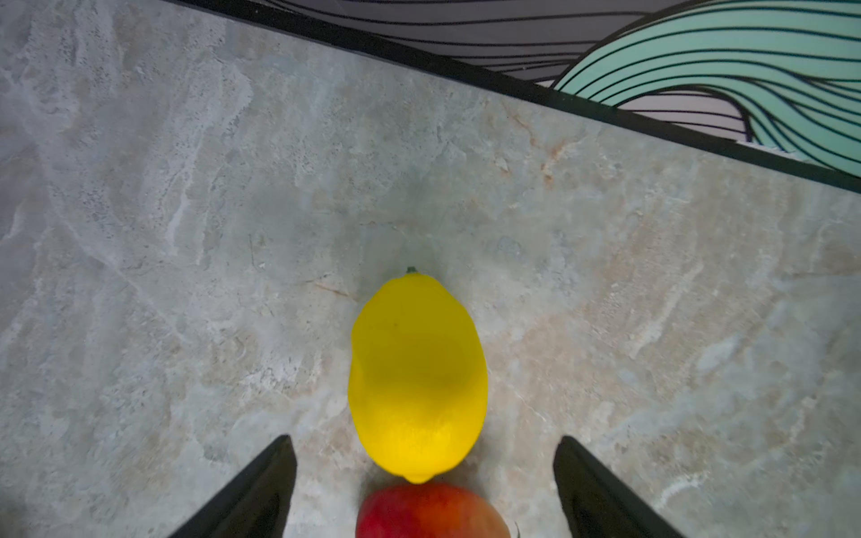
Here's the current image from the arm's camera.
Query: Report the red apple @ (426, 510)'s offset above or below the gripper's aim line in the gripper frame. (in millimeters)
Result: Down 65 mm
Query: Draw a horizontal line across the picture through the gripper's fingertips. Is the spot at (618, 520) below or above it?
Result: Below
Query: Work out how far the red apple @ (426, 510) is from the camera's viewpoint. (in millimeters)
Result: Approximately 139 mm
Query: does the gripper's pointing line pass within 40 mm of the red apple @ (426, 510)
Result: No
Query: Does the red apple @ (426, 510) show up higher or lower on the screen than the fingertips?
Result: Lower
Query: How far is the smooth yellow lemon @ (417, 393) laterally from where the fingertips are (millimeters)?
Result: Left 3 mm
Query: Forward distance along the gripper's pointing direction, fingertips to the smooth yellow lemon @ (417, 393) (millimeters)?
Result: Approximately 23 mm
